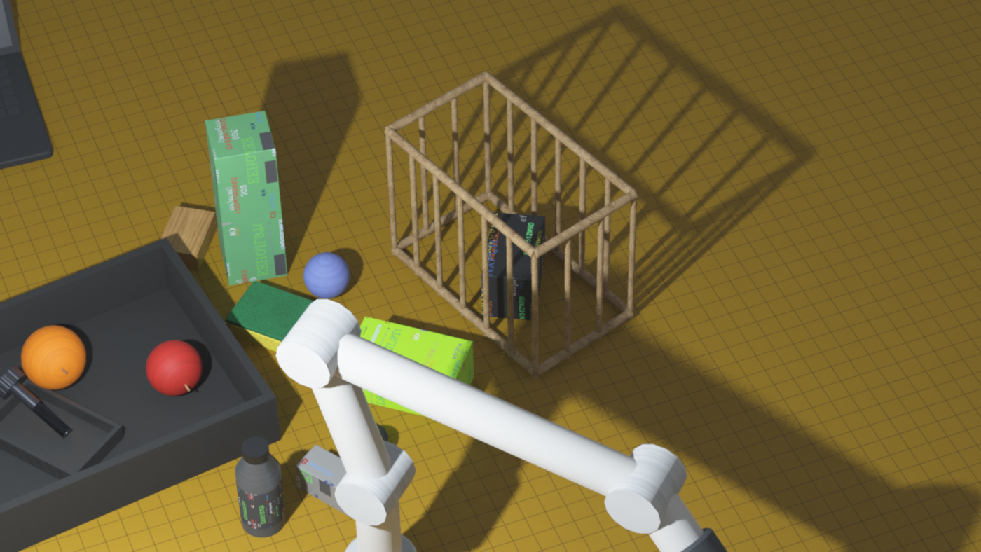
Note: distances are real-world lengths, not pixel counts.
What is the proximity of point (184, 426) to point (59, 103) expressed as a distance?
605 mm

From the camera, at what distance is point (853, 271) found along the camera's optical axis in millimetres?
3422

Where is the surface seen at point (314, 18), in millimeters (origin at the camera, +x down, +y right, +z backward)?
(-349, -239, -3768)

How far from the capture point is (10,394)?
3259 mm

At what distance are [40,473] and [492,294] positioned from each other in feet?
1.896

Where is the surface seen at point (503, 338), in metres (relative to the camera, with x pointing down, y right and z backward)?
(0.075, 0.016, -3.337)

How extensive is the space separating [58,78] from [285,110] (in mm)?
312

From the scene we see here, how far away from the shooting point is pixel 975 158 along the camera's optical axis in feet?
11.676

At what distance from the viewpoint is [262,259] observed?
11.154 feet

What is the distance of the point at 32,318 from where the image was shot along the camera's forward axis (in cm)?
332.9

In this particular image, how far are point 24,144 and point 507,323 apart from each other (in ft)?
2.375

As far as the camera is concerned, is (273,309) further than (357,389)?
Yes

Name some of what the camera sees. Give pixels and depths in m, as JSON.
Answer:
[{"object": "bottle", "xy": [260, 490], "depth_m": 3.082}, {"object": "ball", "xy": [326, 275], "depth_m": 3.361}]

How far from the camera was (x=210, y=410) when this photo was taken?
327.3cm

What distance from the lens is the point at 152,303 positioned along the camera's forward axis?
339.6 centimetres

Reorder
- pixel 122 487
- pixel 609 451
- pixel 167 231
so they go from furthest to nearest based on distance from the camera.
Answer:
pixel 167 231 → pixel 122 487 → pixel 609 451

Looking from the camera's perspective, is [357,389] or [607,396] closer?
[357,389]

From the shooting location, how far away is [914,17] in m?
3.752
